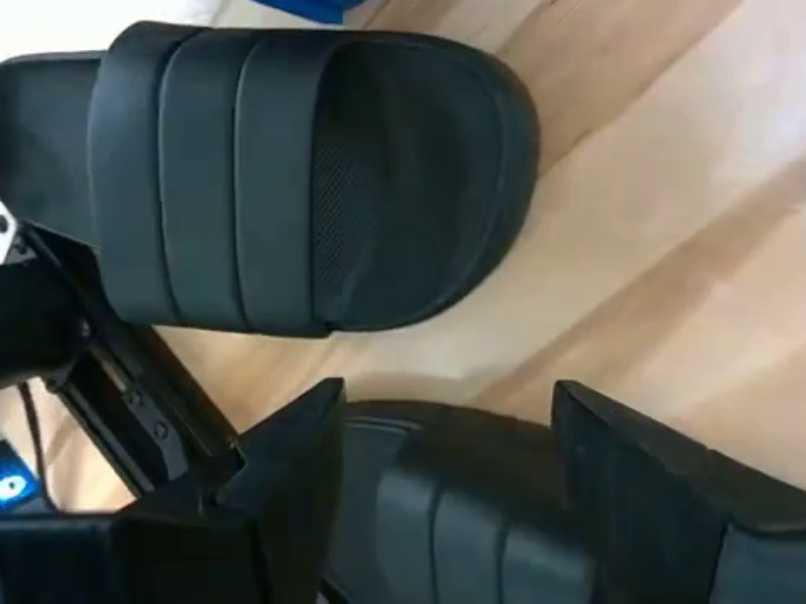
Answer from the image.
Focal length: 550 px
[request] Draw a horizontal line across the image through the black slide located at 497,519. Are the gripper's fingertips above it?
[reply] Yes
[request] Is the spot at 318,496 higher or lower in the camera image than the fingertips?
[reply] Lower
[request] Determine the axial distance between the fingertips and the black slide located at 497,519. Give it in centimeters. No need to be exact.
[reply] 3 centimeters
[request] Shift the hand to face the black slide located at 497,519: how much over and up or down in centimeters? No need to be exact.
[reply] Right by 2 centimeters, down by 6 centimeters
